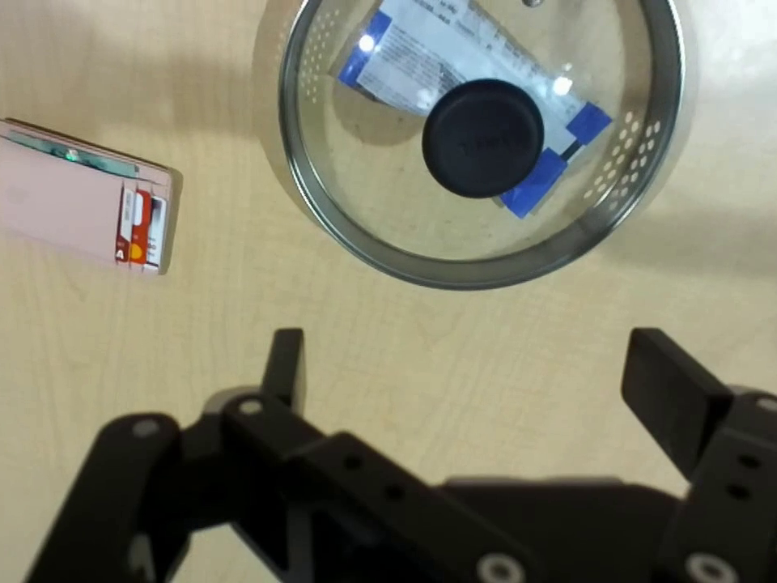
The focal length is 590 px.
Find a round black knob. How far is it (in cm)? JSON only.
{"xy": [485, 124], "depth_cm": 26.1}
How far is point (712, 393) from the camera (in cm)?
12.6
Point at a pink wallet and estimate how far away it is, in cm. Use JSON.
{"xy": [82, 197], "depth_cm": 36.9}
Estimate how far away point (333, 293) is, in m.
0.40
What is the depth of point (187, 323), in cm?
42.3
